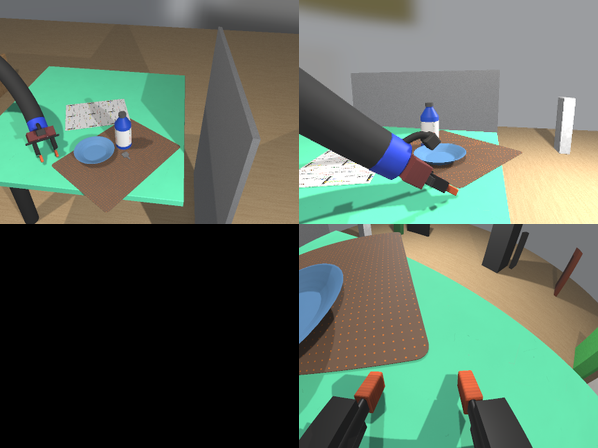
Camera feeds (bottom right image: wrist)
Q1. the spot at (365, 317) or the spot at (567, 323) nearer to camera
A1. The spot at (365, 317) and the spot at (567, 323) differ in depth, and the closer of them is the spot at (365, 317).

Q2. i need the depth for the spot at (500, 331)
Report lengths in centimeters.
A2. The depth of the spot at (500, 331) is 14 cm.

Q3. What's the 3D distance the spot at (567, 323) to the spot at (513, 278) (centimeters)?
A3. Taking depth into account, the spot at (567, 323) and the spot at (513, 278) are 102 cm apart.

Q4. Could you estimate how far the spot at (513, 278) is from the camera (centimeters)?
A4. Looking through the camera, the spot at (513, 278) is about 203 cm away.

Q5. I'm trying to tell which is farther from the camera, the spot at (461, 261) or the spot at (368, 297).
A5. Of the spot at (461, 261) and the spot at (368, 297), the camera is farther from the spot at (461, 261).

Q6. Work out how far the spot at (556, 300) is from the camera's viewpoint. Report lengths in centimeters.
A6. The distance between the lens and the spot at (556, 300) is 198 cm.

